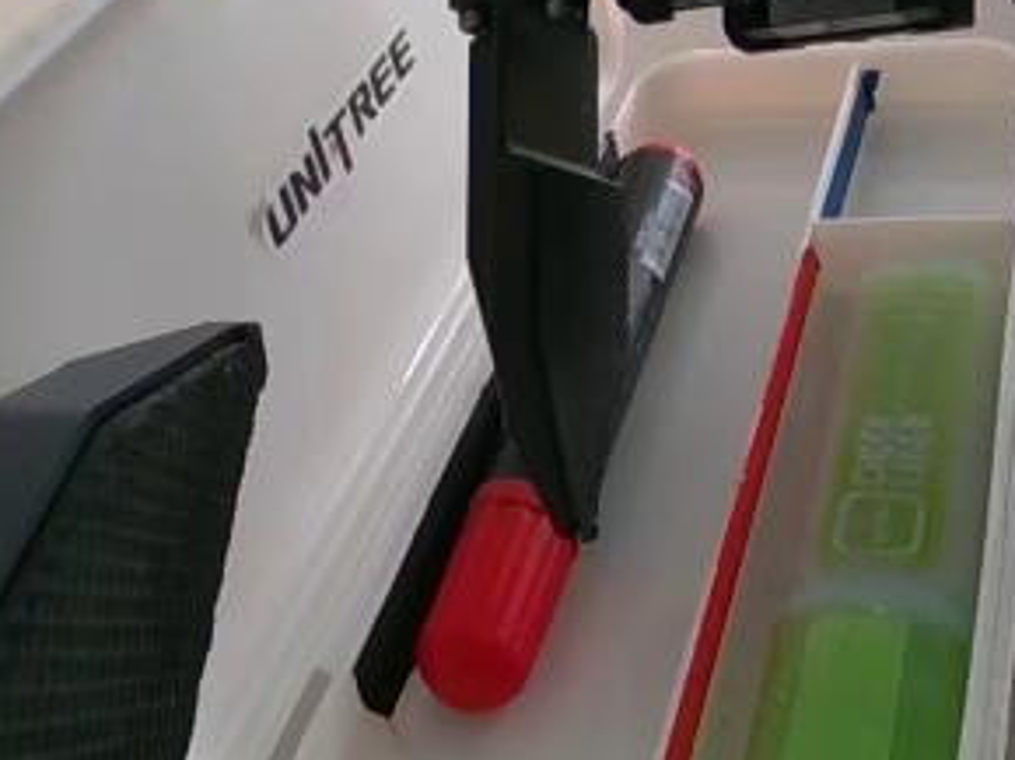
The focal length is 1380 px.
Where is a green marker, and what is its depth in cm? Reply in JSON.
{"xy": [852, 758], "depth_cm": 16.3}
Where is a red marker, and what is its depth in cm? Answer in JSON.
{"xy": [502, 593], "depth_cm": 19.3}
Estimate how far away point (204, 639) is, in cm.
9.0
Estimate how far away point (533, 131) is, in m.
0.183
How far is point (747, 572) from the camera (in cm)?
20.0
